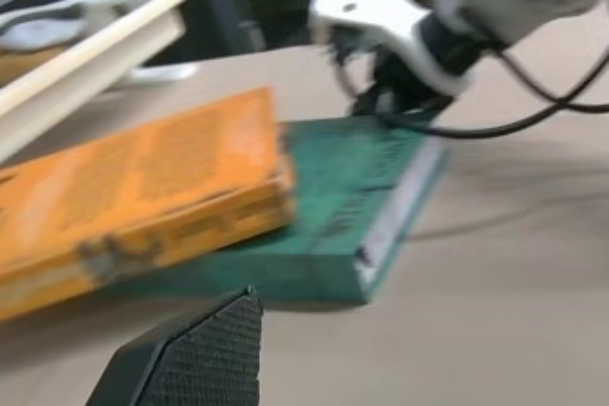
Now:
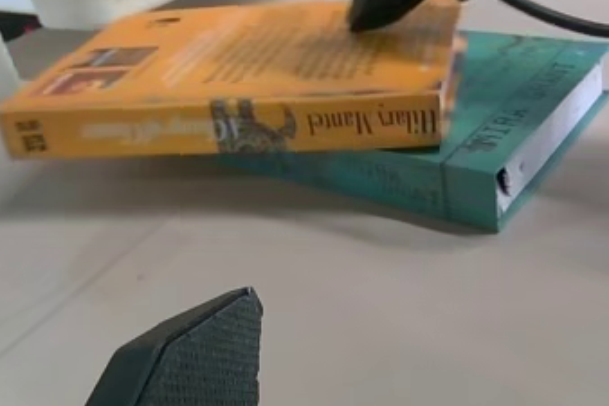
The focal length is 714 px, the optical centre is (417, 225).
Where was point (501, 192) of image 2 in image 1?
[364, 266]
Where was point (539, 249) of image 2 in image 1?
[404, 311]
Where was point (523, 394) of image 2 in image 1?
out of view
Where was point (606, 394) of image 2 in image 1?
out of view
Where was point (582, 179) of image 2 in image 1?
[434, 237]
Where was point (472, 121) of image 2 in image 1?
[326, 208]
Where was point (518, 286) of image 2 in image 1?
[390, 349]
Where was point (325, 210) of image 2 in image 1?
hidden
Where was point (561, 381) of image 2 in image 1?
out of view
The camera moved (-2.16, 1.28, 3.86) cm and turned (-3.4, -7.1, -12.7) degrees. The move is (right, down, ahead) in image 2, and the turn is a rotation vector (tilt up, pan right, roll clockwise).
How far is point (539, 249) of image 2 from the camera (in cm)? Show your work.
In image 1: (404, 311)
Lens distortion: small
Corrected for the turn = (404, 311) rotated by (3.4, 7.1, 12.7) degrees = (478, 274)
Parallax in x = 478 − 539 = -61 px
Pixels from centre = 478 − 417 = 61 px
Depth = (focal length × move right − pixels from centre × move ahead) / parallax = (714 × (-2.16) − 61 × 3.86) / (-61) = (-1542.24 − 235.46) / (-61) = -1777.7 / (-61) = 29.1 cm
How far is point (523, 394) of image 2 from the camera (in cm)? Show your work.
In image 1: out of view, so can't triangulate
Estimated depth ≈ 22.9 cm
